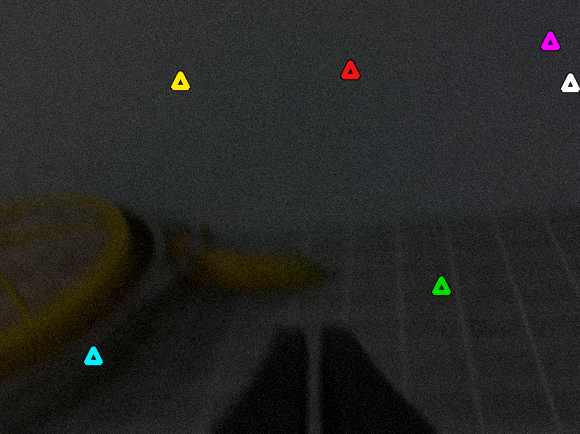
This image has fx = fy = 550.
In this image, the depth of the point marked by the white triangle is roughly 0.496 m.
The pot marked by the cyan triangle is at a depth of 0.397 m.
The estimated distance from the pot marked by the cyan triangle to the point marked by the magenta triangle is 0.453 m.
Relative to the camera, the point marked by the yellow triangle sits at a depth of 0.537 m.
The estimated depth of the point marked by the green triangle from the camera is 0.491 m.
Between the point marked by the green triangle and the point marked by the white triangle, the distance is 0.216 m.
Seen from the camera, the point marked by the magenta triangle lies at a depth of 0.477 m.
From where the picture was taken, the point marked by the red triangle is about 0.511 m away.
